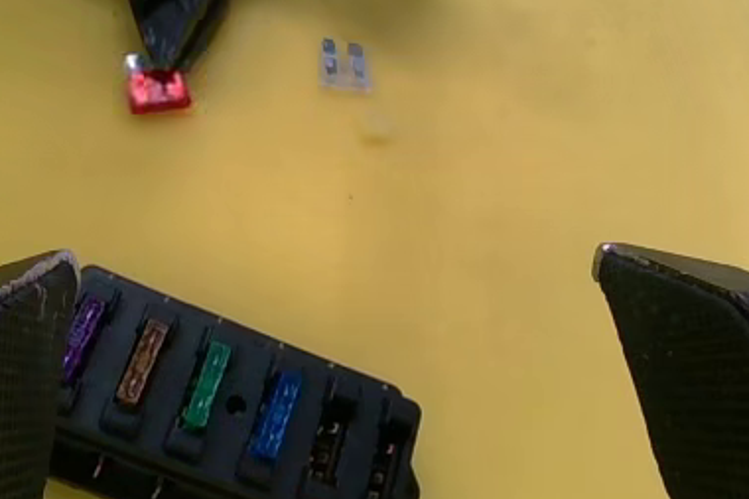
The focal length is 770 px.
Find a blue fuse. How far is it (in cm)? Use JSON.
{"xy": [267, 440], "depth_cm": 17.5}
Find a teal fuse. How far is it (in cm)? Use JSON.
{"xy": [219, 356], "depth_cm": 18.1}
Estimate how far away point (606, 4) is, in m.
0.316
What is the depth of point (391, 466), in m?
0.185
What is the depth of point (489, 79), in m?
0.277
